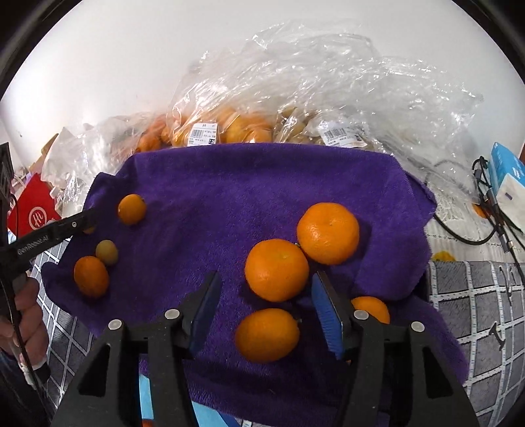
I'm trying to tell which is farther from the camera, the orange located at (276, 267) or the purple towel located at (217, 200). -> My answer is the purple towel.
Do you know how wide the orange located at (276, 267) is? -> Something like 1.5 in.
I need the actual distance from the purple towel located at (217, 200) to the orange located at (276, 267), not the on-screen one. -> It comes to 4.2 in.
